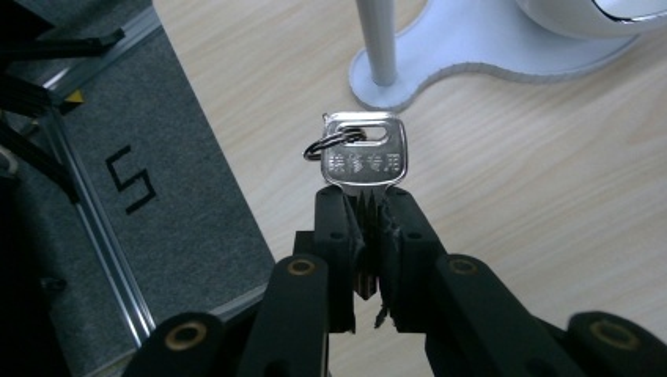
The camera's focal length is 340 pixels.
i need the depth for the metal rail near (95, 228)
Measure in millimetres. 1038
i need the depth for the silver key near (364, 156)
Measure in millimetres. 113
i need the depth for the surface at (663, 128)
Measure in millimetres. 247
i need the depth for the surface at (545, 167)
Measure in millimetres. 259
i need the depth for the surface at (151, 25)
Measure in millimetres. 1058
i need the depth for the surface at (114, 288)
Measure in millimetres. 1006
